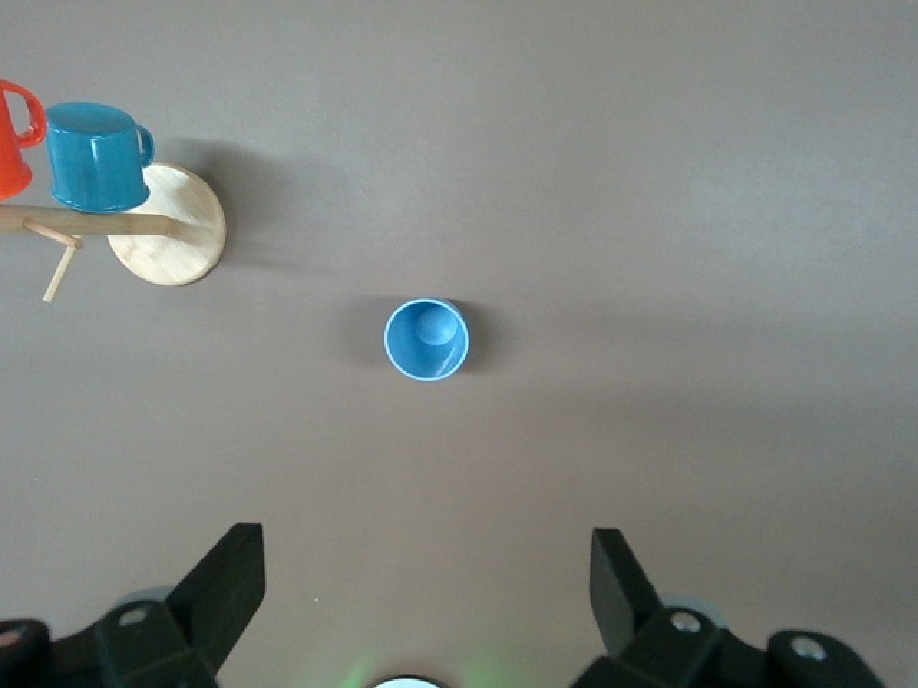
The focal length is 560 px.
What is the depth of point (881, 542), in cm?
65.9
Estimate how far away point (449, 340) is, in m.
0.623
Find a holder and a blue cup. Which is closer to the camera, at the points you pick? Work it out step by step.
Holder: at (169, 240), depth ~ 60.0 cm
Blue cup: at (101, 151), depth ~ 44.7 cm
Comparison: 44.7 < 60.0
Answer: blue cup
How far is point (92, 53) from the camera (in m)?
0.579
